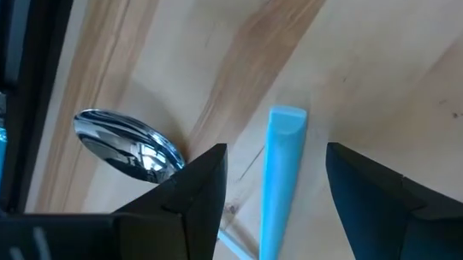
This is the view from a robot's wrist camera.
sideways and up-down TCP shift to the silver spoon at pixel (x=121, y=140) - left: 68 mm, then up: 1 mm
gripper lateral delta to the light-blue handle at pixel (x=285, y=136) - right: 2 mm
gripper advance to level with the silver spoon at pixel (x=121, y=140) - 12 mm
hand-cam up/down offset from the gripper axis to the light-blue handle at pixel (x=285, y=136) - up: 9 mm
